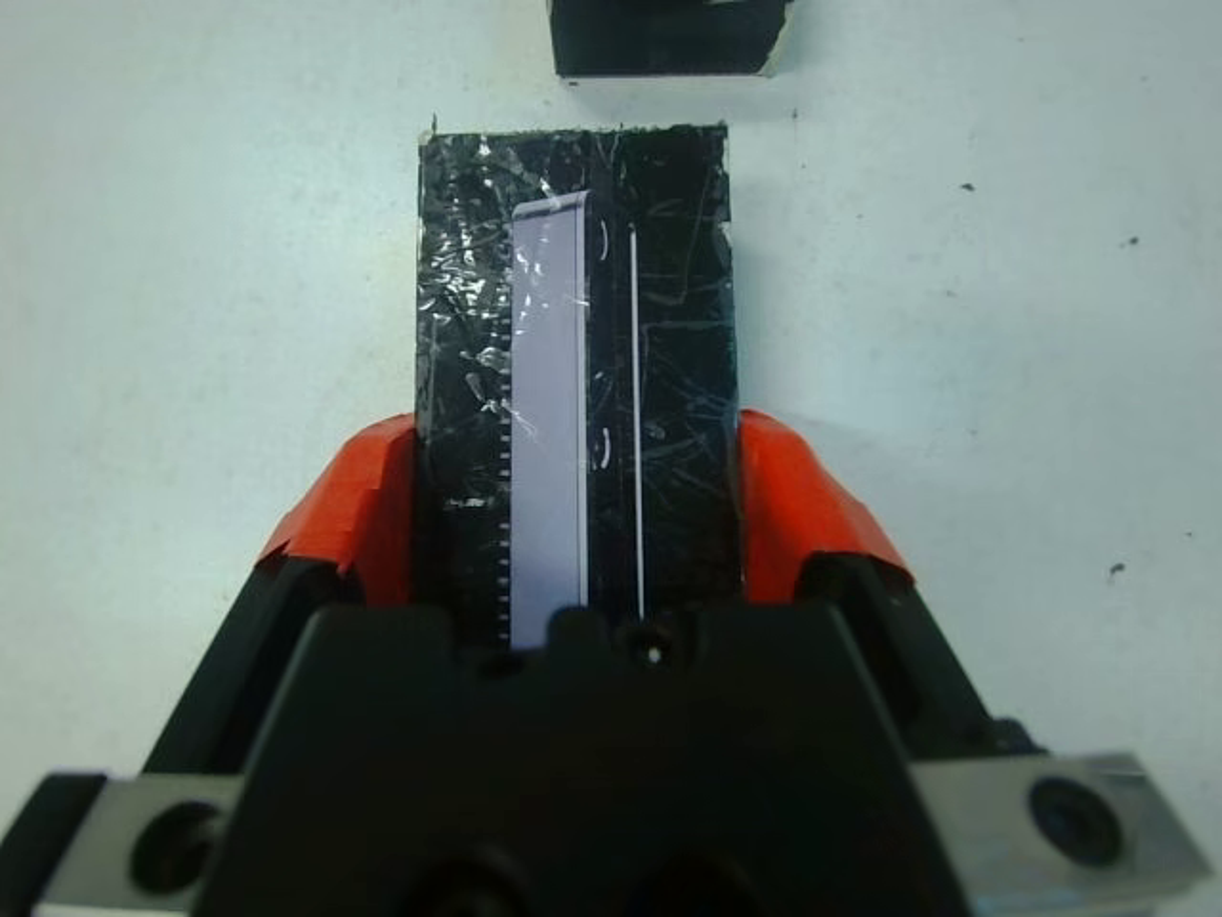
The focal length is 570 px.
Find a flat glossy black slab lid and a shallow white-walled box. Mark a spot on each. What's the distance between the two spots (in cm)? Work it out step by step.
Flat glossy black slab lid: pixel (573, 384), depth ≈ 10.7 cm
Shallow white-walled box: pixel (669, 33), depth ≈ 12.7 cm
Offset in the image plane ≈ 8.5 cm
Depth offset = 12.7 − 10.7 = 2.0 cm
Straight-line distance = √(offset in the image plane² + depth offset²) = √(8.5² + 2.0²) = 8.7 cm
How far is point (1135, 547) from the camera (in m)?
0.12
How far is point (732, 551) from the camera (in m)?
0.10
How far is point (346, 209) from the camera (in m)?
0.15
